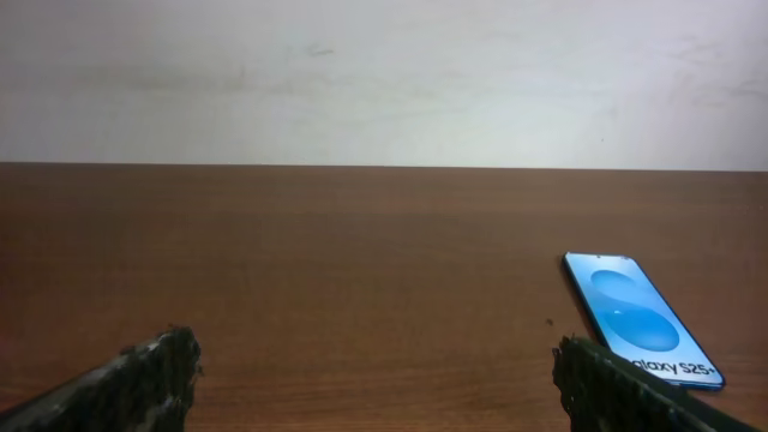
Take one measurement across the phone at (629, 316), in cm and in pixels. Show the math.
True span ~ 15.6 cm
Opposite edges: (581, 253), (682, 385)
Span in pixels = sqrt((682 - 581)**2 + (385 - 253)**2) = 166 px
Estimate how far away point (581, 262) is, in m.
0.409
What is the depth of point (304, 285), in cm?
37.8
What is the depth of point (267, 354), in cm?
30.4
